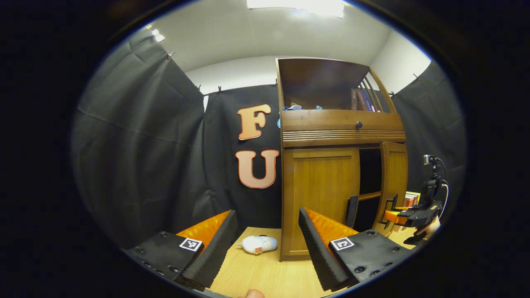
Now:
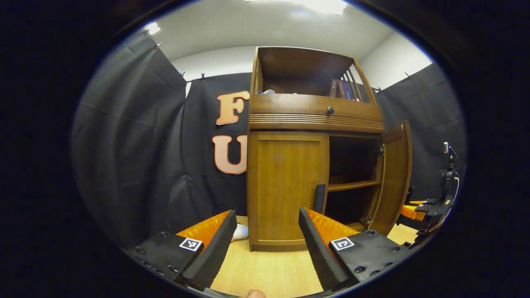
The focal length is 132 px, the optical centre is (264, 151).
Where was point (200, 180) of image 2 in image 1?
[224, 194]
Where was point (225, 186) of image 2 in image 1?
[250, 200]
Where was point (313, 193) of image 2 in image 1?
[346, 205]
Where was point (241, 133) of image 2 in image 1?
[265, 148]
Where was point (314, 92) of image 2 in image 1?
[337, 104]
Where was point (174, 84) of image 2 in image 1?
[191, 98]
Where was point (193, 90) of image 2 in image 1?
[212, 103]
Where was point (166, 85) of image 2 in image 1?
[184, 99]
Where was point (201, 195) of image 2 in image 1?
[224, 209]
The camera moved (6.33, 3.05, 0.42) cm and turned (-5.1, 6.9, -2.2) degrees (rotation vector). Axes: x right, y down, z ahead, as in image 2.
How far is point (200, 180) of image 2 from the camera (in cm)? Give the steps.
Match in image 1: (224, 194)
Lens distortion: too large to triangulate
Estimated depth ≈ 95.4 cm
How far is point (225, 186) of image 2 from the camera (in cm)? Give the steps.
Match in image 1: (250, 200)
Lens distortion: too large to triangulate
Estimated depth ≈ 97.3 cm
